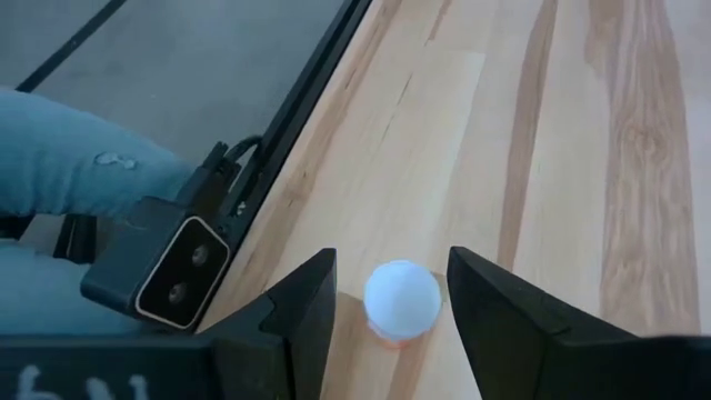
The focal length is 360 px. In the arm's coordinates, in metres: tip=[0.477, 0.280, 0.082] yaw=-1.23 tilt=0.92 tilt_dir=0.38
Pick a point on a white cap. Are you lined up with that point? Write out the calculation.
White cap: pixel (403, 299)
Going straight down, the gripper lands at: (394, 284)
Offset right in the image ≈ 0.002 m
Offset up in the image ≈ -0.005 m
Image right, in the arm's axes = (cos(yaw), sin(yaw)) = (cos(-1.23), sin(-1.23)) = (0.334, -0.942)
Image up, in the arm's axes = (-sin(yaw), cos(yaw)) = (0.942, 0.334)
Move = offset right * image right + offset up * image up = 0.002 * (0.334, -0.942) + (-0.005) * (0.942, 0.334) = (-0.004, -0.004) m
Target = tip + move = (0.477, 0.280) + (-0.004, -0.004) = (0.473, 0.276) m
Distance to move = sqrt((-0.004)^2 + (-0.004)^2) = 0.006 m
Lined up (within 0.02 m)? 0.006 < 0.02, so yes
